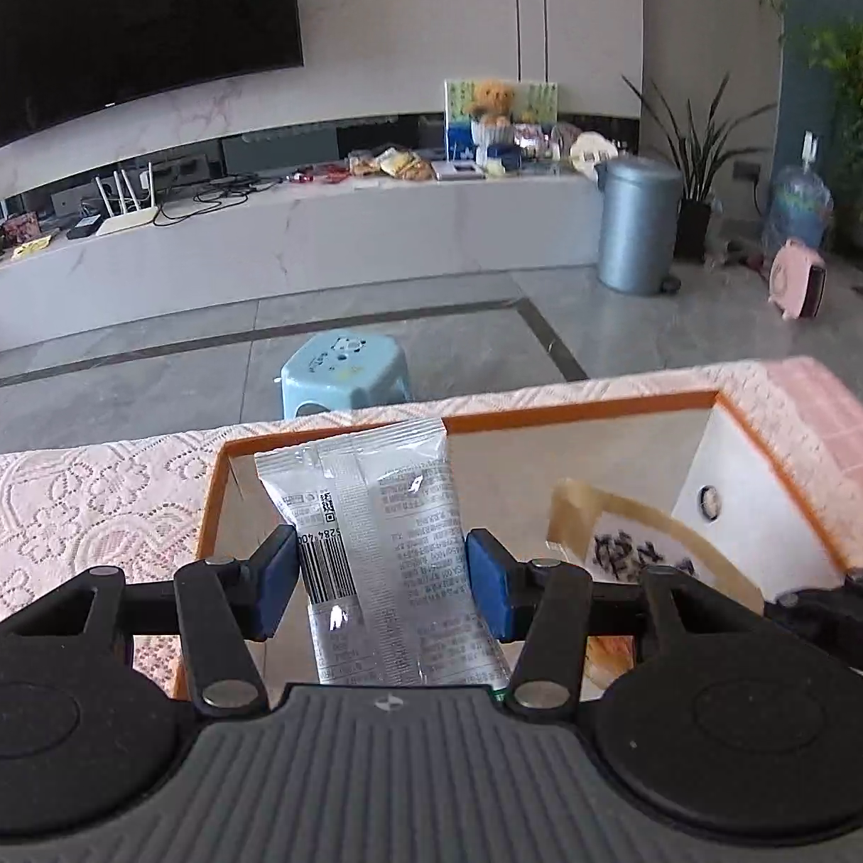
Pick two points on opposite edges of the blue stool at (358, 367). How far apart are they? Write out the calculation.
True span ≈ 24.5 cm
Edge pixels: (277, 379), (405, 361)
Apparent span = √((405 - 277)² + (379 - 361)²) = 129 px
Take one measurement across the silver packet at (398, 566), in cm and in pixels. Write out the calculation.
True span ≈ 4.2 cm
Edge pixels: (307, 590), (464, 549)
Apparent span = √((464 - 307)² + (590 - 549)²) = 162 px
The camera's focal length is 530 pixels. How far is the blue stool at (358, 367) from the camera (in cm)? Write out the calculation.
Distance = focal length × true span / apparent span = 530 × 24.5 / 129 = 100.7 cm
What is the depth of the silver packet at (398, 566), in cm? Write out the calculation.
Distance = focal length × true span / apparent span = 530 × 4.2 / 162 = 13.7 cm
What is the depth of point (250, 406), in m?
1.165
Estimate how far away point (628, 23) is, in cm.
132.2
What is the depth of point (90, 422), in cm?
116.7
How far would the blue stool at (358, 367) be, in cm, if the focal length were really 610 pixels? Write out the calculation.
Distance = focal length × true span / apparent span = 610 × 24.5 / 129 = 115.9 cm
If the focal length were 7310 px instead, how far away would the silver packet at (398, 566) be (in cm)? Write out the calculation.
Distance = focal length × true span / apparent span = 7310 × 4.2 / 162 = 189.5 cm
